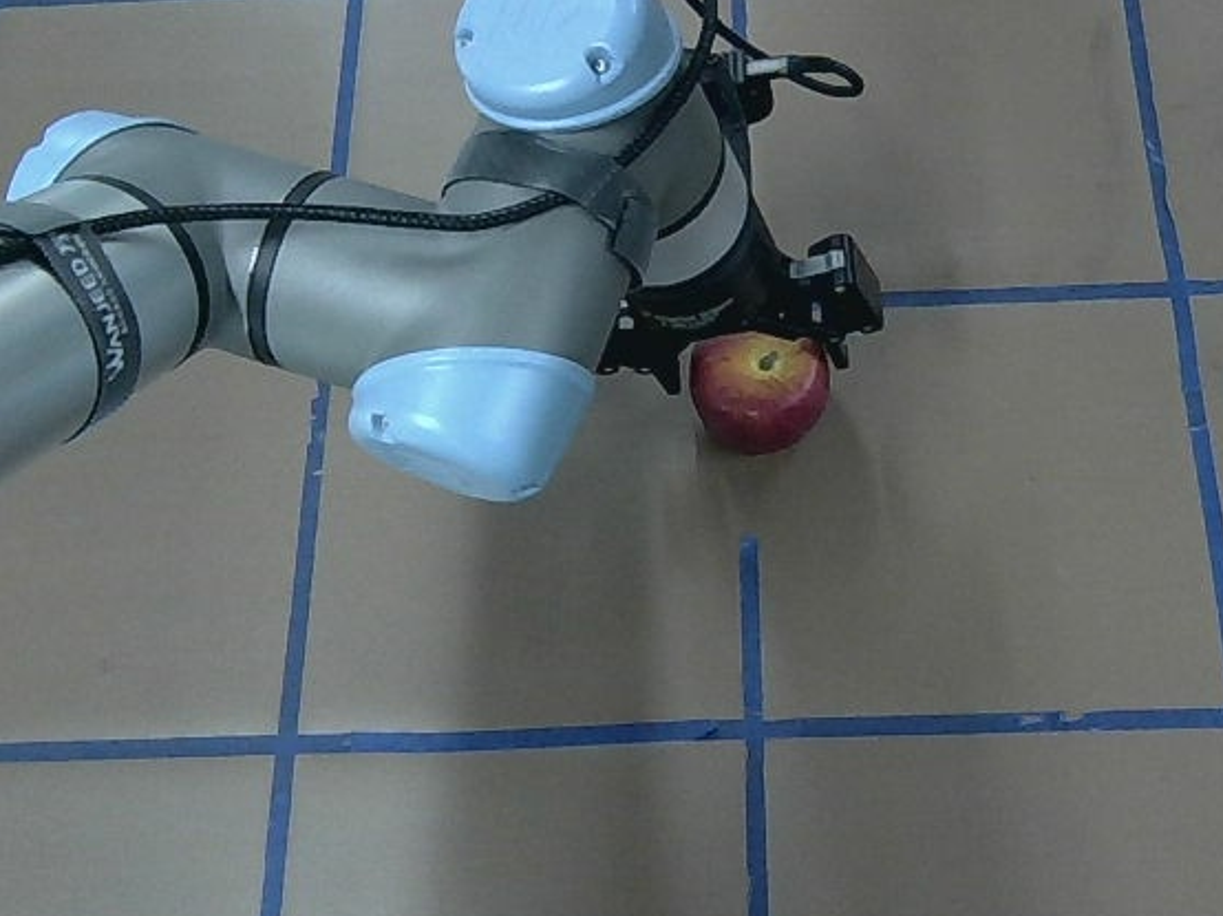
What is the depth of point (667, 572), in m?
0.824
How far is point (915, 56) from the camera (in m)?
0.947
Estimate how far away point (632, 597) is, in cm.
81.5
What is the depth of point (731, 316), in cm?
69.4
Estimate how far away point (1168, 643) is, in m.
0.794
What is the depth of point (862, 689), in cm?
79.1
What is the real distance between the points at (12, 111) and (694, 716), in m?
0.572
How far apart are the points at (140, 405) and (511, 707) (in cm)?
28.0
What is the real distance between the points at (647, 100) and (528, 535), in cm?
35.2
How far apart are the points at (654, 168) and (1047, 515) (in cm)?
36.8
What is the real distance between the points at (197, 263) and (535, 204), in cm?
11.6
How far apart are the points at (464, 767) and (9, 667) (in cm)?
25.3
